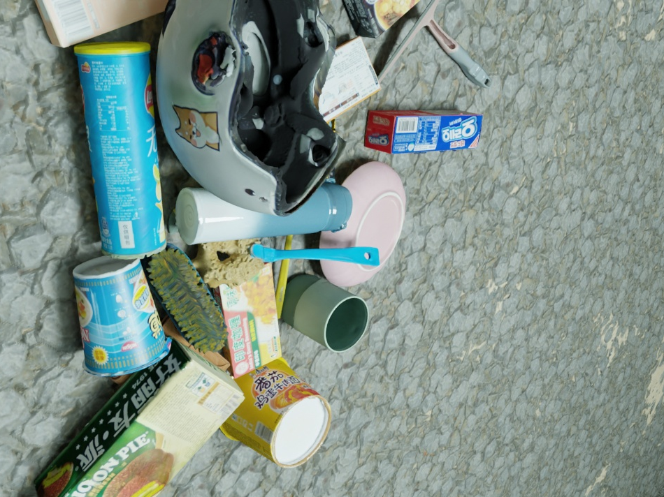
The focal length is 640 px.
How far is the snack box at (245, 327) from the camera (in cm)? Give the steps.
Opposite edges: (271, 264), (235, 377)
Real size across the line of sight ≈ 15.9 cm
Apparent size = √((271 − 235)² + (377 − 264)²) = 119 px
Depth = focal length × real size ÷ apparent size = 640 × 15.9 ÷ 119 = 85.5 cm
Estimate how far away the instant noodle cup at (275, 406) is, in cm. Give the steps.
Opposite edges: (234, 379), (328, 431)
Real size across the line of sight ≈ 15.0 cm
Apparent size = √((328 − 234)² + (431 − 379)²) = 107 px
Depth = focal length × real size ÷ apparent size = 640 × 15.0 ÷ 107 = 89.7 cm
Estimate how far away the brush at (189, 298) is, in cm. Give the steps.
Opposite edges: (155, 254), (219, 351)
Real size across the line of sight ≈ 13.7 cm
Apparent size = √((219 − 155)² + (351 − 254)²) = 116 px
Depth = focal length × real size ÷ apparent size = 640 × 13.7 ÷ 116 = 75.6 cm
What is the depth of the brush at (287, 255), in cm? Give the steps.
Opposite edges: (196, 267), (379, 250)
Real size across the line of sight ≈ 23.0 cm
Apparent size = √((379 − 196)² + (267 − 250)²) = 184 px
Depth = focal length × real size ÷ apparent size = 640 × 23.0 ÷ 184 = 80.0 cm
